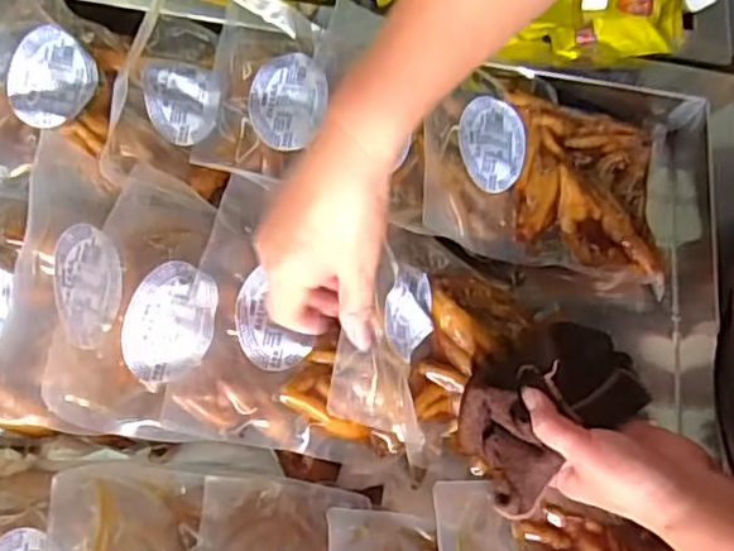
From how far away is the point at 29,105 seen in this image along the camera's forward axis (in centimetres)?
52.3

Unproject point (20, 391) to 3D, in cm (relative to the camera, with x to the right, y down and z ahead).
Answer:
(-22.0, 7.3, 47.1)

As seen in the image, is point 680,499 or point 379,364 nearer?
point 680,499

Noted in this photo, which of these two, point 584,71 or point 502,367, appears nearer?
point 502,367

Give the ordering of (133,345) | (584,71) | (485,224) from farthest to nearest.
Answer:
(584,71) → (485,224) → (133,345)

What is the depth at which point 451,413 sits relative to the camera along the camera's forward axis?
528mm

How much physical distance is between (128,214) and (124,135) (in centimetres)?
6.5

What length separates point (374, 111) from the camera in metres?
0.38

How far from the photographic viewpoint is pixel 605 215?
0.60m

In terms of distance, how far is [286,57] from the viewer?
56.4cm

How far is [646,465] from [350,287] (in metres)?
0.20

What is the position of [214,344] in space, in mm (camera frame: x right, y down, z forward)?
(-101, 46, 493)

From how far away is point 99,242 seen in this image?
0.49 m

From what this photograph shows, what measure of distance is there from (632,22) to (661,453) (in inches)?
15.17

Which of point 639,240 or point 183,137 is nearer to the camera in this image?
point 183,137

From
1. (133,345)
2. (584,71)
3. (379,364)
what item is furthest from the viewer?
(584,71)

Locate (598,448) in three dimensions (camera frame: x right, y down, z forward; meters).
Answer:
(0.141, 0.105, 0.455)

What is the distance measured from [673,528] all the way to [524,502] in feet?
0.31

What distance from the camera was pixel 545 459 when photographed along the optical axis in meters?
0.48

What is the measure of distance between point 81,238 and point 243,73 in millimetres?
180

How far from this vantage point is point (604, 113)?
67.6 centimetres

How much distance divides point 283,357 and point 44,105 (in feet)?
0.82

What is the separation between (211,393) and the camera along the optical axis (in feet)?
1.57
